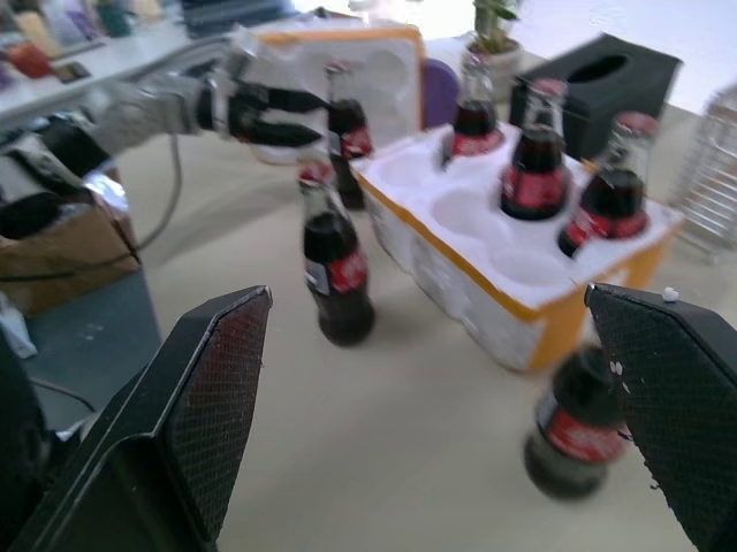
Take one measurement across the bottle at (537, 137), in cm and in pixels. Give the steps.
Actual size ≈ 11.2 cm
Edge pixels: (533, 220), (541, 79)
Size in pixels = √((541 - 533)² + (220 - 79)²) = 141 px
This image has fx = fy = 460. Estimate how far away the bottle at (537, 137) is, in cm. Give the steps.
Depth = focal length × actual size / size in pixels = 460 × 11.2 / 141 = 36.5 cm
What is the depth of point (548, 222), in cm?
38.4
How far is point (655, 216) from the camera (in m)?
0.34
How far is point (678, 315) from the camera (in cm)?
7.5
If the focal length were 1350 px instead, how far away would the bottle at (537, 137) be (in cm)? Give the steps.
Depth = focal length × actual size / size in pixels = 1350 × 11.2 / 141 = 107.2 cm
